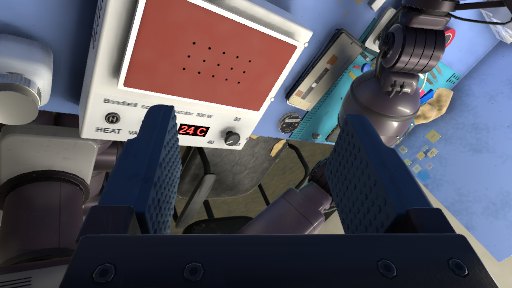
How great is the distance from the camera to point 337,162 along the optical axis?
129 mm

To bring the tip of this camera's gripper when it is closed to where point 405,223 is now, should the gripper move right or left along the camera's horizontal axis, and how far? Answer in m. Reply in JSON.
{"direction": "right", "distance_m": 0.044}

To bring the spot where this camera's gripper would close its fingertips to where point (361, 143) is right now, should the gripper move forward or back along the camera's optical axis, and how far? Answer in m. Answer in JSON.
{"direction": "back", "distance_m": 0.023}

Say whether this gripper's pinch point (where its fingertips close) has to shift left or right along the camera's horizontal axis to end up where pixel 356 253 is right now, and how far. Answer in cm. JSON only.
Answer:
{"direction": "right", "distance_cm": 2.2}

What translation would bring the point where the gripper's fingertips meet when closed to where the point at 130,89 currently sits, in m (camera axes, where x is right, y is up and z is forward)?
(-0.149, 0.063, 0.198)

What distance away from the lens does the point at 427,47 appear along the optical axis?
0.390 m

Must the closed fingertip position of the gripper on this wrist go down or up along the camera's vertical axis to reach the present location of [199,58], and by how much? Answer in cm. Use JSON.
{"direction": "up", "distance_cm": 10.2}

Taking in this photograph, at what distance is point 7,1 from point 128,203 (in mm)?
358

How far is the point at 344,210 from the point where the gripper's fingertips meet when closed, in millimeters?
49

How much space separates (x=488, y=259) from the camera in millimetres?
2216

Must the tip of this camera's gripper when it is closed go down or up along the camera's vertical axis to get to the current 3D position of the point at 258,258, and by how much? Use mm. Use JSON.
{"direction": "down", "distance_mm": 27}

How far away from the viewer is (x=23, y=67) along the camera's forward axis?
0.292m

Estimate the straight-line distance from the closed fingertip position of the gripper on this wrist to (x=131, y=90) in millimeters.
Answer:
257

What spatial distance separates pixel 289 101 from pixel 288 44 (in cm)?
18.9

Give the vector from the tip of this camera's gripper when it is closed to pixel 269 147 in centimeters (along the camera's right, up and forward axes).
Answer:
(5.7, -1.6, 107.5)

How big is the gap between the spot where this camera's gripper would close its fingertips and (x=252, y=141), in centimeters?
99.7

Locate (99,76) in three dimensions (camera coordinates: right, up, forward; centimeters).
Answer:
(-17.9, 7.7, 32.0)

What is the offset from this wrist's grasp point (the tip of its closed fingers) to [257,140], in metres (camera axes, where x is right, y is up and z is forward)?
(0.005, 0.013, 1.005)

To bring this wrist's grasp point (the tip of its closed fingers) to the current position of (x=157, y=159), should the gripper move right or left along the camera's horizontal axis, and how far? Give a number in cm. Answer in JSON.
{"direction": "left", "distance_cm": 3.3}

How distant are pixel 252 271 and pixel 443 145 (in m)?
0.991
